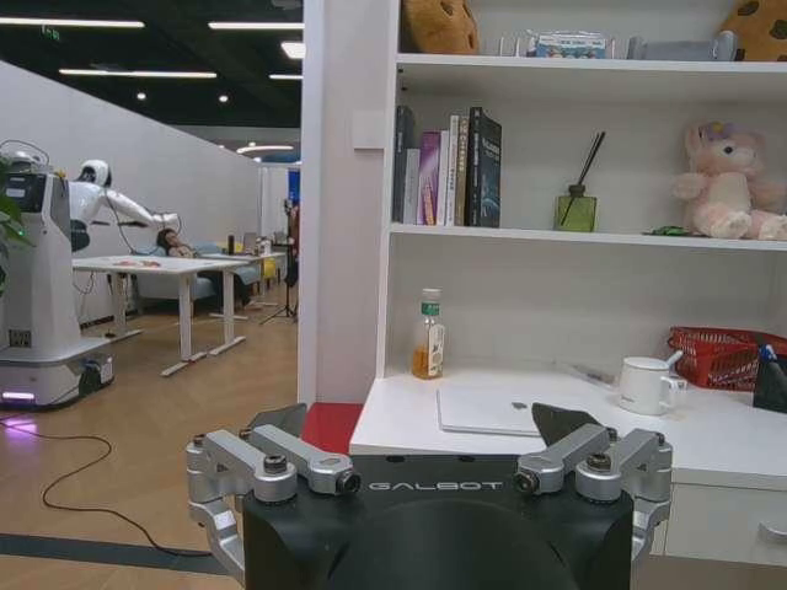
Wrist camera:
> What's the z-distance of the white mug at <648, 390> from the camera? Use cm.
~89.3 centimeters
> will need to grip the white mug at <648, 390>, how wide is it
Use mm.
~110 millimeters
